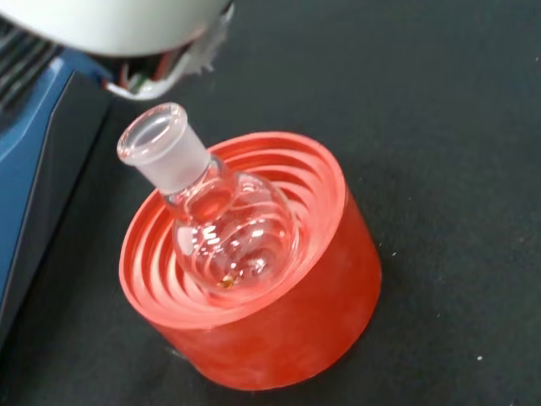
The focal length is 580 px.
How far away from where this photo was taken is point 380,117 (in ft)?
0.978

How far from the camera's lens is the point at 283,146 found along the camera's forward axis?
0.239 metres

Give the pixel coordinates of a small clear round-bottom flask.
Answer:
(226,223)

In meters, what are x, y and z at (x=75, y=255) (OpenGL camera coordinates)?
(-0.109, -0.029, -0.322)

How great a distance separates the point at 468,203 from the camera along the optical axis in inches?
9.49

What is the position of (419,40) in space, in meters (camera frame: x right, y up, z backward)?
(0.084, 0.092, -0.328)

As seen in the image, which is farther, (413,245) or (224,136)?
(224,136)

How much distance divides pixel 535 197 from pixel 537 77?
7.4cm

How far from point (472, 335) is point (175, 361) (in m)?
0.120

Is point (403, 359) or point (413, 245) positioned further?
point (413, 245)

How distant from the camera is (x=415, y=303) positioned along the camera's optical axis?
22.0 centimetres

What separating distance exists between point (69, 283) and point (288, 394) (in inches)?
5.86

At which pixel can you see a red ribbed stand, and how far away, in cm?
[272,338], 19.7 cm

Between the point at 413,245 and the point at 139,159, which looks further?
the point at 413,245

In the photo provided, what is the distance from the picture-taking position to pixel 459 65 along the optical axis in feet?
0.984

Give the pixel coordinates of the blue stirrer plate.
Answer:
[17,204]

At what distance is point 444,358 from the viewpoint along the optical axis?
0.202m

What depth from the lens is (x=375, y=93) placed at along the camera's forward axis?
1.025 feet

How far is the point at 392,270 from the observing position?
0.767ft

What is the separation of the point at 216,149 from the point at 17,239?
0.124 metres
